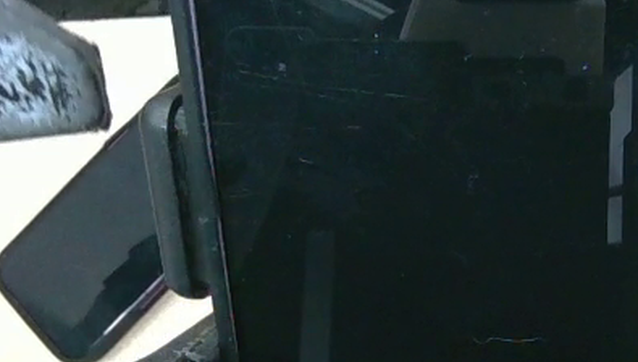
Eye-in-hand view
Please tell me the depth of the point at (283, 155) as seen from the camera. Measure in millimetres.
105 millimetres from the camera.
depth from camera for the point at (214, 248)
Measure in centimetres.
The point at (214, 248) sits about 11.1 centimetres away.
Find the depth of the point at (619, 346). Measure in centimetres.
10.2 centimetres from the camera.
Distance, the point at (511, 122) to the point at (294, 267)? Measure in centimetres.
About 4.0 centimetres.
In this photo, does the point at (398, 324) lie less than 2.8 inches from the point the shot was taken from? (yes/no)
no
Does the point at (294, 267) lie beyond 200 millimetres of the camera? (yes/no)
no
